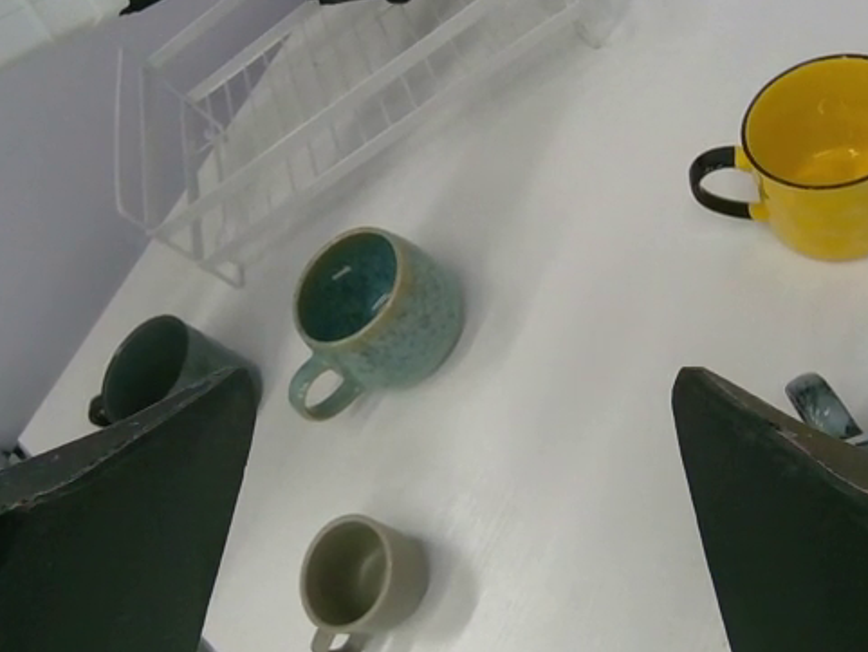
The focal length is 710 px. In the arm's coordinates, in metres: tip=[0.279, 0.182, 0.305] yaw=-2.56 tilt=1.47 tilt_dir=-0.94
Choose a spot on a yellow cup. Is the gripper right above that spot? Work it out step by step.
Yellow cup: at (831, 149)
Going straight down, the gripper lands at: (715, 599)
Error right in the picture ≈ 0.120 m
Error up in the picture ≈ 0.245 m
Picture right, in the arm's axes = (cos(yaw), sin(yaw)) = (cos(-2.56), sin(-2.56)) = (-0.836, -0.549)
Picture up, in the arm's axes = (-sin(yaw), cos(yaw)) = (0.549, -0.836)
Move = error right * picture right + error up * picture up = 0.120 * (-0.836, -0.549) + 0.245 * (0.549, -0.836) = (0.034, -0.271) m
New position = tip + move = (0.279, 0.182) + (0.034, -0.271) = (0.313, -0.089) m
Distance to move = sqrt(0.034^2 + (-0.271)^2) = 0.273 m
Lined up (within 0.02 m)? 0.273 >= 0.02, so no
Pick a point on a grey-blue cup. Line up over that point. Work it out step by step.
Grey-blue cup: at (365, 293)
Going straight down, the gripper lands at: (715, 599)
Error right in the picture ≈ -0.222 m
Error up in the picture ≈ 0.237 m
Picture right, in the arm's axes = (cos(yaw), sin(yaw)) = (cos(-2.56), sin(-2.56)) = (-0.836, -0.549)
Picture up, in the arm's axes = (-sin(yaw), cos(yaw)) = (0.549, -0.836)
Move = error right * picture right + error up * picture up = -0.222 * (-0.836, -0.549) + 0.237 * (0.549, -0.836) = (0.316, -0.076) m
New position = tip + move = (0.279, 0.182) + (0.316, -0.076) = (0.595, 0.106) m
Distance to move = sqrt(0.316^2 + (-0.076)^2) = 0.325 m
Lined up already (within 0.02 m)? 0.325 >= 0.02, so no
